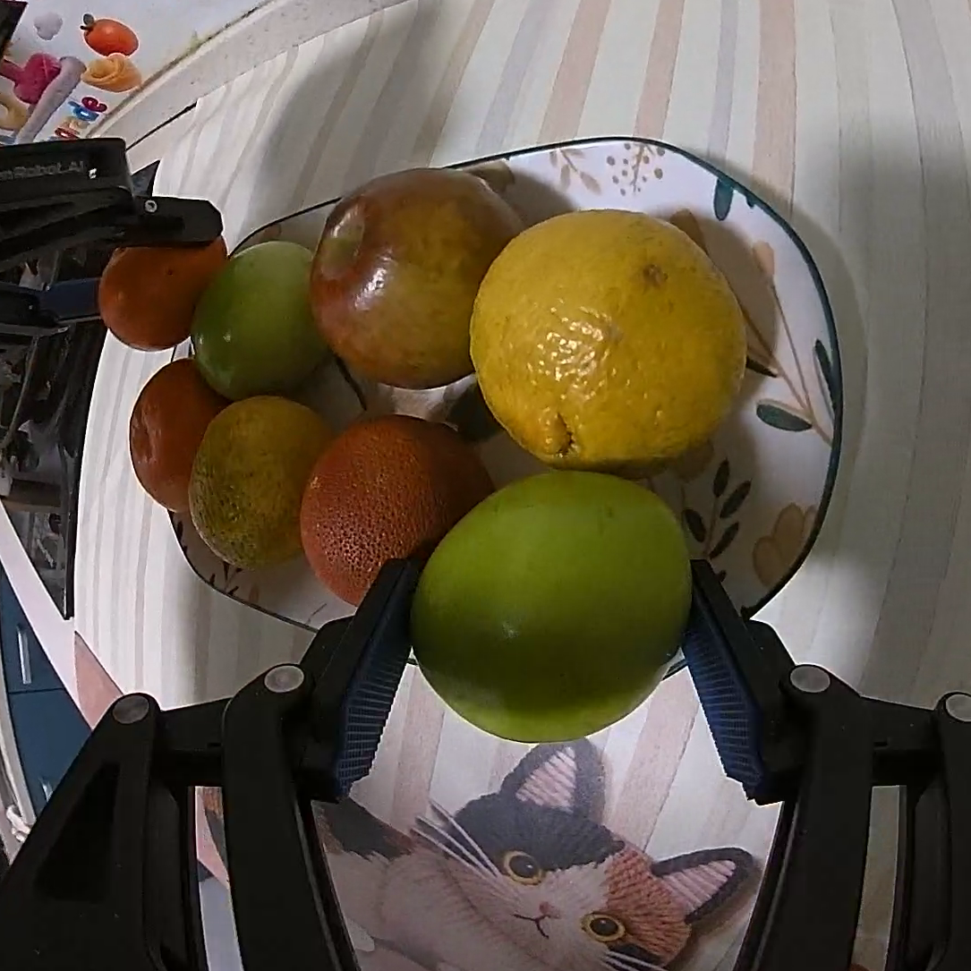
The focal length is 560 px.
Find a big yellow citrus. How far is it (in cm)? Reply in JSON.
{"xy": [607, 340], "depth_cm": 10.0}
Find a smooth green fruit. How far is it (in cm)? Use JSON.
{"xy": [549, 604], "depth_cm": 8.7}
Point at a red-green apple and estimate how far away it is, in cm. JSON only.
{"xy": [405, 277], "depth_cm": 12.7}
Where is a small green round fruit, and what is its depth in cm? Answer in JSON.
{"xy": [258, 318], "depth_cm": 16.4}
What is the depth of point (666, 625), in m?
0.091
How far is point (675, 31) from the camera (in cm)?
17.6
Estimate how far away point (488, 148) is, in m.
0.201
